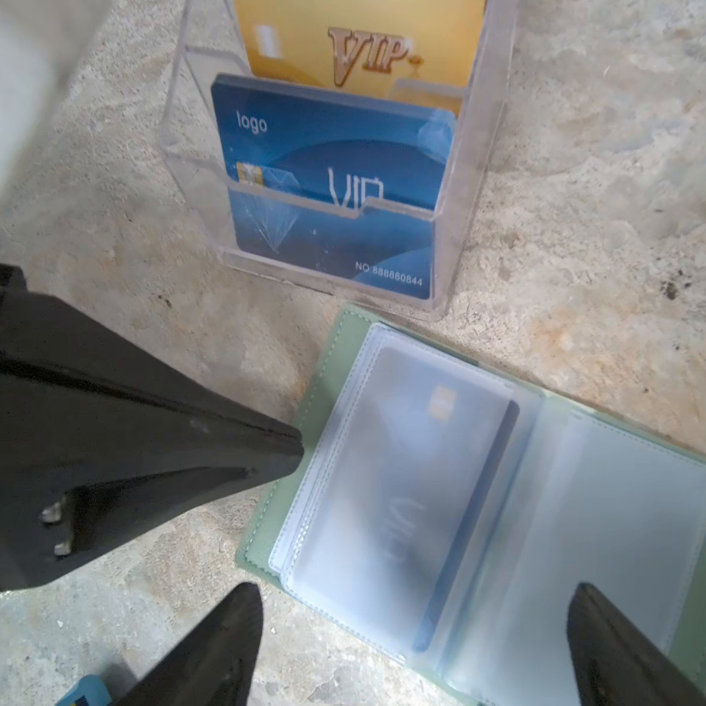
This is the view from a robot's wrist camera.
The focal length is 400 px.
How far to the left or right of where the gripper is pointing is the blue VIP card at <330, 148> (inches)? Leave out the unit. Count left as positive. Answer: +0.9
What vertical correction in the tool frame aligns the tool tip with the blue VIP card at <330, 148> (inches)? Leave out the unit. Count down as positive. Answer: -3.6
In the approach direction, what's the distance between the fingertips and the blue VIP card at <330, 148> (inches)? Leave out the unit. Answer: 3.4
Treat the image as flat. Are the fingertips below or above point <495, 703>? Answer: above
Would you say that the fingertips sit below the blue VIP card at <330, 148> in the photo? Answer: yes
